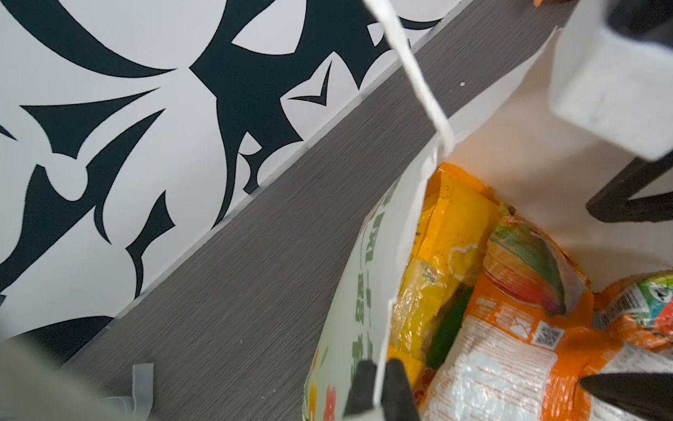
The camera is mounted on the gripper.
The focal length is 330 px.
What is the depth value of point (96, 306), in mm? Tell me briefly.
The distance from the camera to point (96, 306) is 525 millimeters.
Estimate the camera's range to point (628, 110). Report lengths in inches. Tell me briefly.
In camera coordinates, point (628, 110) has a depth of 2.3 inches.
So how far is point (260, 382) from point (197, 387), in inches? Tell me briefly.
A straight line from point (260, 382) to point (197, 387) would be 3.4 inches long.
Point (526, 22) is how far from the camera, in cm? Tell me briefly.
The distance from the camera to point (526, 22) is 45.1 centimeters.
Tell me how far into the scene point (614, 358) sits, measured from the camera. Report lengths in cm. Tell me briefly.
The depth of point (614, 358) is 14.9 centimeters.
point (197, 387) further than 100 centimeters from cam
Nope.
